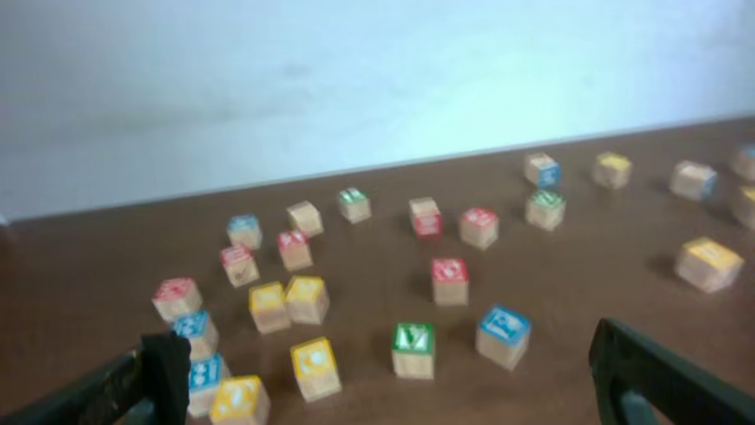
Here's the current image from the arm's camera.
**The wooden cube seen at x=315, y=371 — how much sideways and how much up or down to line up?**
left by 1.9 inches, down by 6.5 inches

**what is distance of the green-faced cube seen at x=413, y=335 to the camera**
12.2 inches

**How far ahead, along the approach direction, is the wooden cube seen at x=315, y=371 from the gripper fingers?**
5.5 inches

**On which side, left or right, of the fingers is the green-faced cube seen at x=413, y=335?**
right

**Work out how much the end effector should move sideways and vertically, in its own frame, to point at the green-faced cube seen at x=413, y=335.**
right by 1.1 inches, down by 6.0 inches

